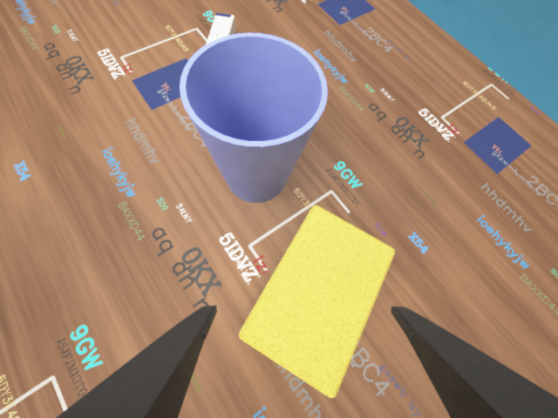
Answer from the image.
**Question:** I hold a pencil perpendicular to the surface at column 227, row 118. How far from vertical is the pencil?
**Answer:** 83 degrees

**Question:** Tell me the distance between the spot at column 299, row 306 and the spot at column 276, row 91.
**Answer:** 14 centimetres

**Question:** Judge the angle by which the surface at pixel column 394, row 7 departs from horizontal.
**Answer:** 0 degrees

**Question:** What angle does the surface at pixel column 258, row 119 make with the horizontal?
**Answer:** 83 degrees

